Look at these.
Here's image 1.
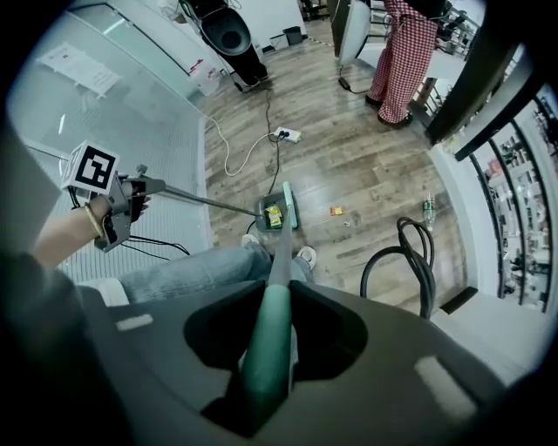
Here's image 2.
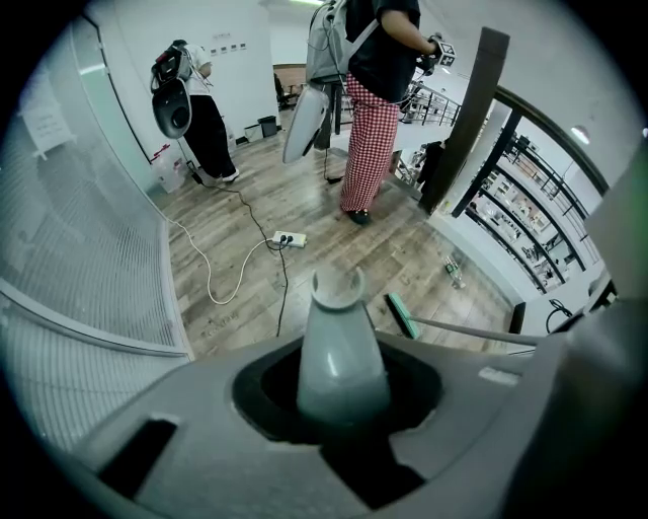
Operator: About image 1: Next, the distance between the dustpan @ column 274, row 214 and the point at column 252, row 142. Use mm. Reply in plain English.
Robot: Close to 667 millimetres.
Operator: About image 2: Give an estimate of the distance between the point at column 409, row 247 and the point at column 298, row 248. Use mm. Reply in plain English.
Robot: My estimate is 701 millimetres.
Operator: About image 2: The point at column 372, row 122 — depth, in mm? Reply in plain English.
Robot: I'd estimate 516 millimetres.
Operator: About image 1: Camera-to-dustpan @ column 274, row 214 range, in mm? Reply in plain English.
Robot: About 792 millimetres from the camera.
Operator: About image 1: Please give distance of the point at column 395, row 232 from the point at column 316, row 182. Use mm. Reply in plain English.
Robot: roughly 546 millimetres
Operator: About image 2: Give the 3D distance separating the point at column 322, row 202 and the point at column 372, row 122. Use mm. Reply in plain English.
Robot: Approximately 667 millimetres.
